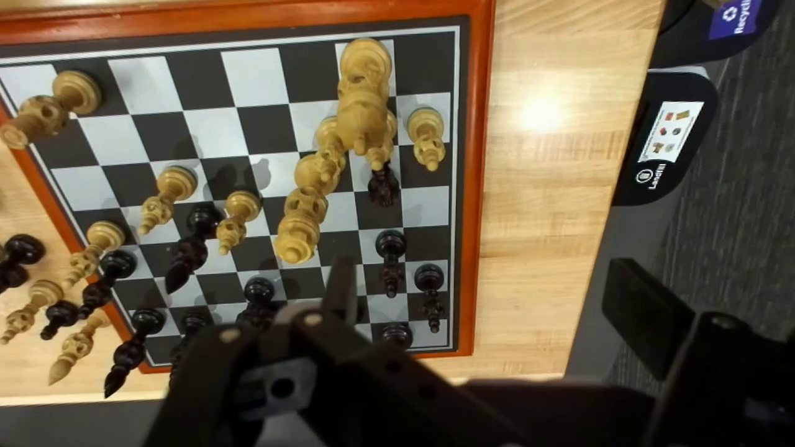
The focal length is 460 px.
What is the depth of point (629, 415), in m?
0.086
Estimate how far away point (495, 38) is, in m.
0.332
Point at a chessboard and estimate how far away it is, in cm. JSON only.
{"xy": [219, 98], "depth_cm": 33.3}
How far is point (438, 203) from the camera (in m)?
0.386
